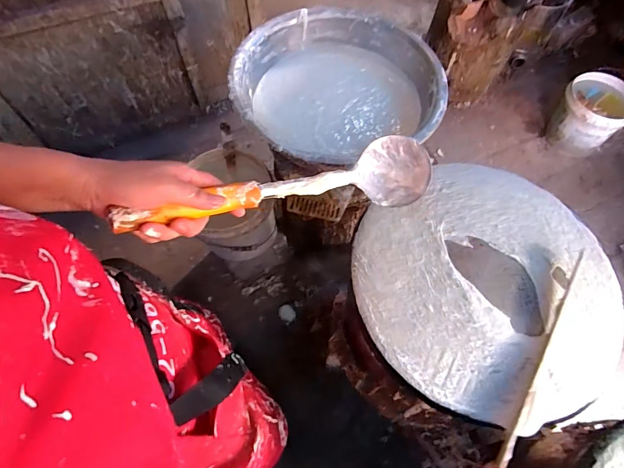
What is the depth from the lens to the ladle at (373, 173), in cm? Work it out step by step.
Edges: (110, 210), (431, 179)
Physical size across the view ≈ 36.9 cm
Size in pixels = √((431 - 110)² + (210 - 179)²) = 322 px
Focal length ≈ 400 px
Distance from the camera = focal length × physical size / size in pixels = 400 × 36.9 / 322 = 45.8 cm
